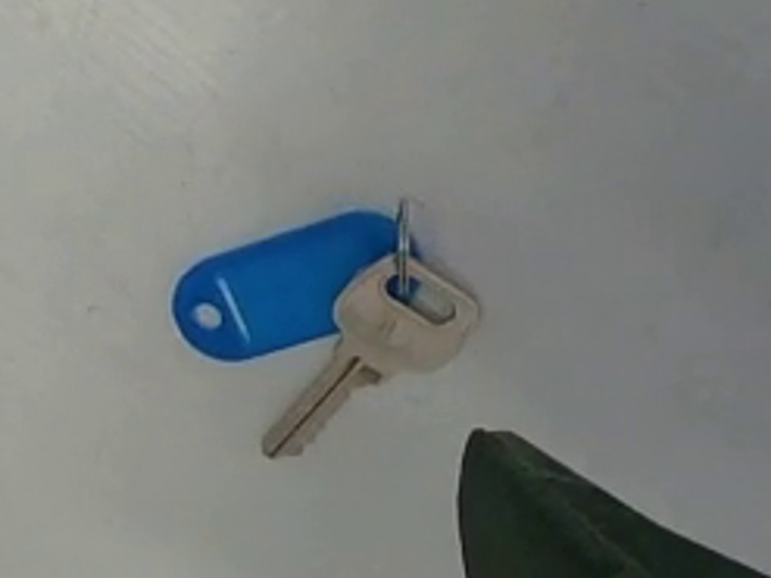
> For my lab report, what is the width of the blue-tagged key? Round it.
0.02 m
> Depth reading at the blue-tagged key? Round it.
0.24 m
